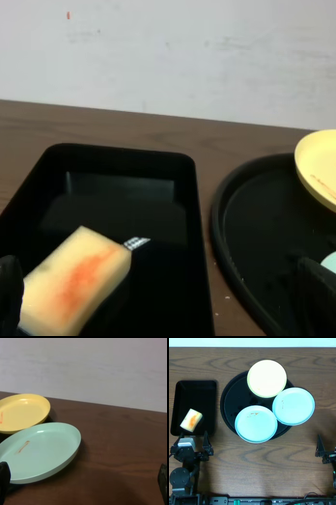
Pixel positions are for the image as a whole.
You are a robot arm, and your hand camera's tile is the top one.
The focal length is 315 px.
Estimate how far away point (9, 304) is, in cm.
9.8
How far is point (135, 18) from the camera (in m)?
0.508
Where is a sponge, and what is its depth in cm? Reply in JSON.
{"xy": [77, 277], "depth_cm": 24.6}
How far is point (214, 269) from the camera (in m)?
0.304
